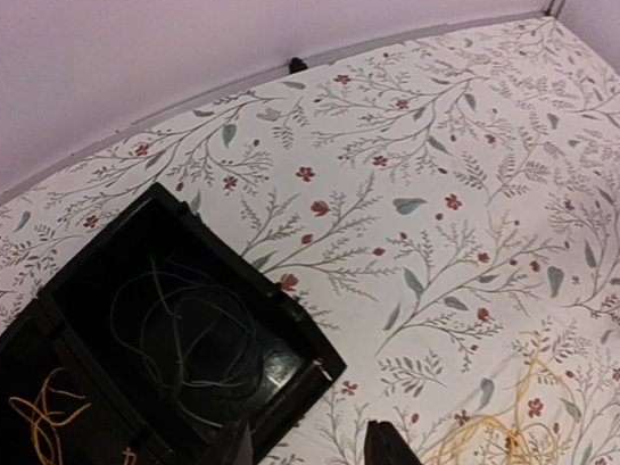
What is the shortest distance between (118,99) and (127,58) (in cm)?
5.2

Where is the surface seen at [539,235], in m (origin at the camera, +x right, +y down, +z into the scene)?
(0.225, 0.002, 0.335)

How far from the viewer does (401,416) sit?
26.2 centimetres

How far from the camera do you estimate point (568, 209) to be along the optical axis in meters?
0.351

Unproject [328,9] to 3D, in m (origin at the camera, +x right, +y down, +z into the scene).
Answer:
(0.022, -0.270, 0.418)

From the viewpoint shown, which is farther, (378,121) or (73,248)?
(378,121)

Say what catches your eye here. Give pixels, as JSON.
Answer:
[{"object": "dark cable", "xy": [186, 338]}]

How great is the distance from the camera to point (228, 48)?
401 millimetres

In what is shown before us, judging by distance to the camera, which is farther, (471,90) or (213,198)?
(471,90)

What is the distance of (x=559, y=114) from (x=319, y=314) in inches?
15.99

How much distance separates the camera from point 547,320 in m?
0.296

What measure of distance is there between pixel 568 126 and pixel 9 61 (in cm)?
63.1

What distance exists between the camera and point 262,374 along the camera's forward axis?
0.271m

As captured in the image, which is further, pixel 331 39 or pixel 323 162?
pixel 331 39

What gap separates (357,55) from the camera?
453 mm

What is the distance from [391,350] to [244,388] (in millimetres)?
116

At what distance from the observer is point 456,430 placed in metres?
0.255

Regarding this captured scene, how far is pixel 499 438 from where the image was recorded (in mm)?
251
